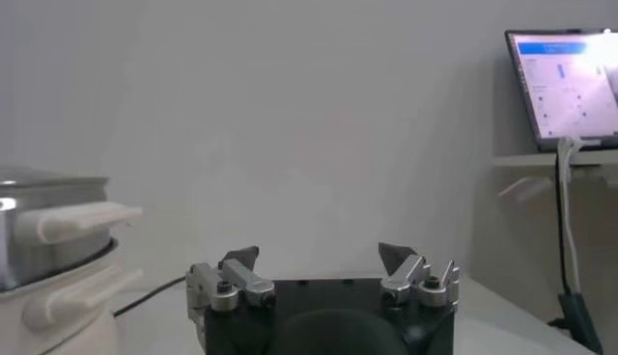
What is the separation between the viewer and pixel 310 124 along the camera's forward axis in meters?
0.584

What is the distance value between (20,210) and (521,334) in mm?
524

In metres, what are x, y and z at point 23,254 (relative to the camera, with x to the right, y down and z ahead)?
(-0.203, 0.050, 0.223)

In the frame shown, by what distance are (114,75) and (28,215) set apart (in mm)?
411

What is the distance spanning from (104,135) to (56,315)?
0.418m

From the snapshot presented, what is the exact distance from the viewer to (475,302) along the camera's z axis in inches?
18.86

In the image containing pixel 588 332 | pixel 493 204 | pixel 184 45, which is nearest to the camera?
pixel 588 332

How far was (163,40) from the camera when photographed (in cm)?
55.0

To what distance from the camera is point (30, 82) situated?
0.533 meters

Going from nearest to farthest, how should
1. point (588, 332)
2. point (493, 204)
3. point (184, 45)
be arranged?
point (588, 332)
point (184, 45)
point (493, 204)

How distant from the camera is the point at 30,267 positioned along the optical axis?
225 millimetres

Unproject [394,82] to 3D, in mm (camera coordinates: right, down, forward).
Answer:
(156, -188, 595)

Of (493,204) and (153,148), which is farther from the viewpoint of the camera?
(493,204)

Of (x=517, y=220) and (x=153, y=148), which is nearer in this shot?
(x=153, y=148)

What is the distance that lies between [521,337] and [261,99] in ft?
1.701

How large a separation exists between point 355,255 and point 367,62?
0.363 metres

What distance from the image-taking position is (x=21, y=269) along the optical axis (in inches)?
8.71

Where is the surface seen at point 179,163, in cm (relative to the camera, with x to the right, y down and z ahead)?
(-23.7, -3.5, 56.8)

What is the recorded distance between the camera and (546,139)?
1.822ft

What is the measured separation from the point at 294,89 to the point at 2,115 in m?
0.496

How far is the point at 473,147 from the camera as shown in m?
0.616

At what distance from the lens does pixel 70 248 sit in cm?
25.3

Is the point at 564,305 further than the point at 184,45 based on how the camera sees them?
No
